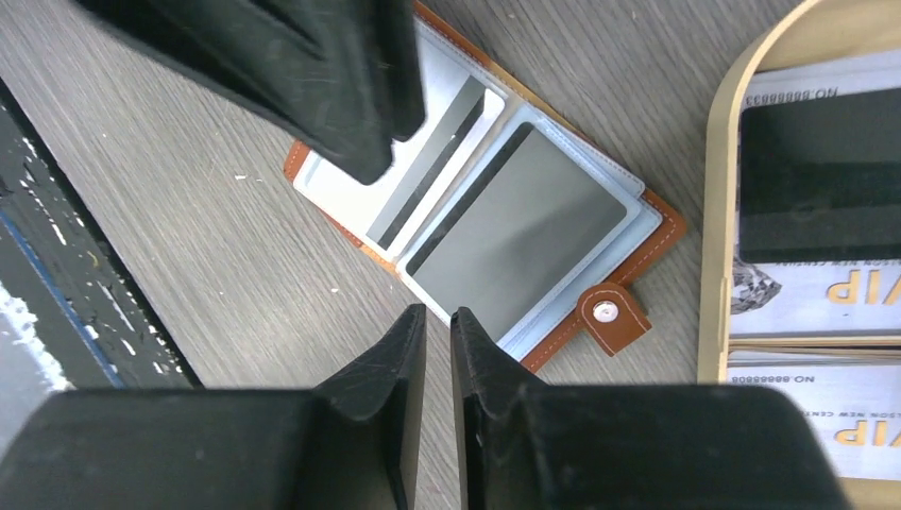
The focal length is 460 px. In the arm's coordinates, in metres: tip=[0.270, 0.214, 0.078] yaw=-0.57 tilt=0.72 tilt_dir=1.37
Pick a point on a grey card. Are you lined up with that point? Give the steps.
Grey card: pixel (521, 213)
Spot straight below the gripper: (475, 276)
Gap right in the picture: about 0.019 m
Gap up in the picture: about 0.029 m
Picture right, in the arm's axes = (cos(yaw), sin(yaw)) = (cos(-0.57), sin(-0.57)) = (0.842, -0.540)
Picture up, in the arm's axes = (-sin(yaw), cos(yaw)) = (0.540, 0.842)
Move = gap right * picture right + gap up * picture up = 0.019 * (0.842, -0.540) + 0.029 * (0.540, 0.842) = (0.032, 0.014) m
Target = tip + move = (0.270, 0.214) + (0.032, 0.014) = (0.302, 0.228) m
Distance to move = sqrt(0.032^2 + 0.014^2) = 0.035 m
Lined up (within 0.02 m)? 0.035 >= 0.02, so no
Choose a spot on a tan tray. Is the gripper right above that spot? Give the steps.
Tan tray: pixel (720, 213)
Spot straight below the gripper: (475, 276)
Gap right in the picture: about 0.085 m
Gap up in the picture: about 0.033 m
Picture right, in the arm's axes = (cos(yaw), sin(yaw)) = (cos(-0.57), sin(-0.57)) = (0.842, -0.540)
Picture up, in the arm's axes = (-sin(yaw), cos(yaw)) = (0.540, 0.842)
Move = gap right * picture right + gap up * picture up = 0.085 * (0.842, -0.540) + 0.033 * (0.540, 0.842) = (0.089, -0.018) m
Target = tip + move = (0.270, 0.214) + (0.089, -0.018) = (0.359, 0.196) m
Distance to move = sqrt(0.089^2 + (-0.018)^2) = 0.091 m
Lined up (within 0.02 m)? 0.091 >= 0.02, so no
